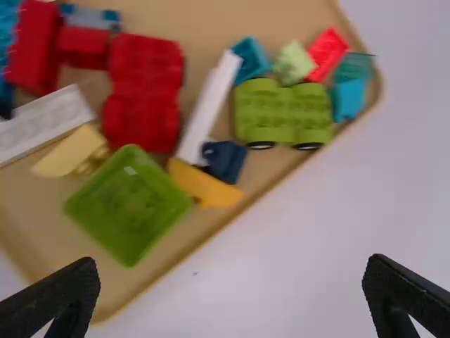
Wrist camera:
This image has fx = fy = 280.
How far away from the fingertips is the yellow block at (213, 193) (mm)? Answer: 122 millimeters
